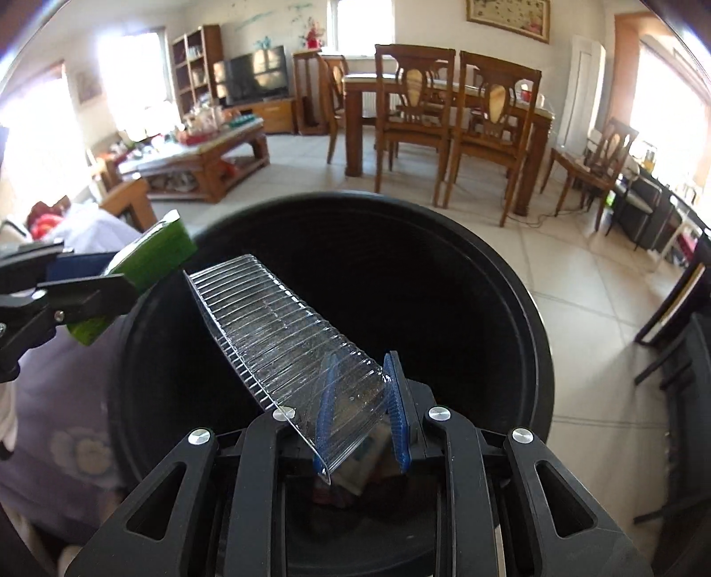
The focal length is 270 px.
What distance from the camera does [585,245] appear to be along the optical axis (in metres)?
1.400

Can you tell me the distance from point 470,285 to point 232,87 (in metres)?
4.014

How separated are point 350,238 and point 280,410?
0.168 meters

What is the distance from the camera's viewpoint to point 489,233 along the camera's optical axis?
140.2cm

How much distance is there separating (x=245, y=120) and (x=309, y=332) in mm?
2294

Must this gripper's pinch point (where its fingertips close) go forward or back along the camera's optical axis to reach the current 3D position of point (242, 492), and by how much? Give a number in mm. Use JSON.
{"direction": "back", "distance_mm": 82}

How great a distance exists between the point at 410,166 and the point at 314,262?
6.834 ft

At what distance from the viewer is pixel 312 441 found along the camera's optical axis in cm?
7.8

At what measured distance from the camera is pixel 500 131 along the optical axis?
1.165 metres

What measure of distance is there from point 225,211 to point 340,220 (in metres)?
1.697

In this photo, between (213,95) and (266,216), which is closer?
(266,216)

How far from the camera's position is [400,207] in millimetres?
204

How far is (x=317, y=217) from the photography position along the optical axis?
0.730 ft

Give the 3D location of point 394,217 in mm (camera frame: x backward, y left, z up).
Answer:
(-208, -29, 63)

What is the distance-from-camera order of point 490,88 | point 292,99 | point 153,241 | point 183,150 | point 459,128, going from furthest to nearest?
point 292,99
point 183,150
point 459,128
point 490,88
point 153,241

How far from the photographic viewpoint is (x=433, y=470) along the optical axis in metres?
0.065

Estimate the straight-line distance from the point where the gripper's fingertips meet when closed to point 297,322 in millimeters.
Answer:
41

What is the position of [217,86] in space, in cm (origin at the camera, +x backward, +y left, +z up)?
(-258.5, 193.5, 293.1)

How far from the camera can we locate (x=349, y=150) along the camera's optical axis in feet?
5.719

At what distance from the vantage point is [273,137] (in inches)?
107.89

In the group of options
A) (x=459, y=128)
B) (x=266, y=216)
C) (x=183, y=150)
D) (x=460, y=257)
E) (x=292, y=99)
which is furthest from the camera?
(x=292, y=99)

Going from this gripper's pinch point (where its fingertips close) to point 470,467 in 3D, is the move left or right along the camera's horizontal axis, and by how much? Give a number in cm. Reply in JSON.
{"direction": "right", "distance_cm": 2.7}

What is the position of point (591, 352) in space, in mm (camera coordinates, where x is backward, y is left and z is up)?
(-874, -1035, -237)

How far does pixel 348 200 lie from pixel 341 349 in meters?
0.135

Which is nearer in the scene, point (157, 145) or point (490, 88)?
point (490, 88)

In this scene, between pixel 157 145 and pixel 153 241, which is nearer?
pixel 153 241

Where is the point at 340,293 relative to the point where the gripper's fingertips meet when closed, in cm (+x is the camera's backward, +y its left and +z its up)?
(-11.4, 1.6, 4.1)
